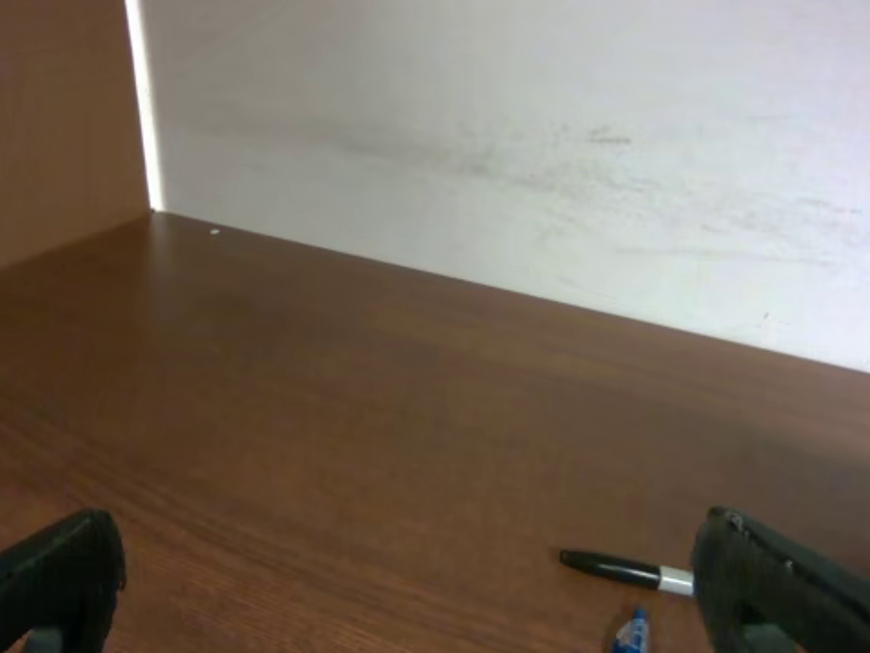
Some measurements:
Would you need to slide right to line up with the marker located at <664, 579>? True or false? True.
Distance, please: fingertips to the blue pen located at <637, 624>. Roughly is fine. 0.24 m from the fingertips.
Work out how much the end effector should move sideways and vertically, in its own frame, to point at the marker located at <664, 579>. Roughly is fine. It's 0.13 m to the right and 0.18 m down in the gripper's frame.
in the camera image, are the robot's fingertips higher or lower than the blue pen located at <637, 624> In the camera image, the robot's fingertips appear higher than the blue pen located at <637, 624>.
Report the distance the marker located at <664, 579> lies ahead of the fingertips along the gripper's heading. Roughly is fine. Something like 0.15 m.
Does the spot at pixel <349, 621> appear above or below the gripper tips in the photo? The spot at pixel <349, 621> appears below the gripper tips in the photo.
